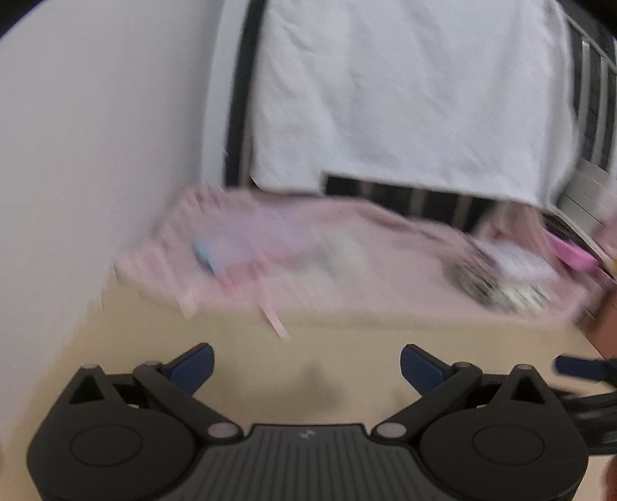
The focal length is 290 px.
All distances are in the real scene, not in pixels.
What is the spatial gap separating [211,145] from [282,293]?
0.501 metres

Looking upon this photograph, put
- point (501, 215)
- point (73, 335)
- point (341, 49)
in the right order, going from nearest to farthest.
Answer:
point (73, 335), point (341, 49), point (501, 215)

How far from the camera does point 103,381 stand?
70 mm

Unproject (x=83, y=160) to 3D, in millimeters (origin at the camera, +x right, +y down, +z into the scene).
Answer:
(-252, -133, 226)

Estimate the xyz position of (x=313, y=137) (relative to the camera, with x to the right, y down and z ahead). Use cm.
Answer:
(1.1, -25.9, 48.0)

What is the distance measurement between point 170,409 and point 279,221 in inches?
17.99

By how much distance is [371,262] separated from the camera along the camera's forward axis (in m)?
0.405

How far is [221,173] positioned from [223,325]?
0.507 meters

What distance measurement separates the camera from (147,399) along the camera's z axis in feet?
0.242

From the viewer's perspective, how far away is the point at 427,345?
323 mm

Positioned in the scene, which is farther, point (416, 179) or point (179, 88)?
point (416, 179)

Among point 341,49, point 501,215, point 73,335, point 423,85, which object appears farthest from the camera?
point 501,215

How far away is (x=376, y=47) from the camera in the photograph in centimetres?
40.1

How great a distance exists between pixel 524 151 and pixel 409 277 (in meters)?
0.437

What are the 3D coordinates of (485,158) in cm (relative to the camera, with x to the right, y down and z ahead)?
(38.0, -25.8, 48.7)

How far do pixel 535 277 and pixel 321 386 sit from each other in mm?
393

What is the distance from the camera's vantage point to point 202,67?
0.473 m

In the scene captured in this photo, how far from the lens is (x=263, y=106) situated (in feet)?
1.479

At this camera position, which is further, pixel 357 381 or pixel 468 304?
pixel 468 304

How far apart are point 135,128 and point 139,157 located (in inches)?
1.94

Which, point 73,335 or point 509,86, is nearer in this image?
point 73,335

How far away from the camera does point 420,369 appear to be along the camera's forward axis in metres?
0.120

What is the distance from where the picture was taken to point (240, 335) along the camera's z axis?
11.78 inches
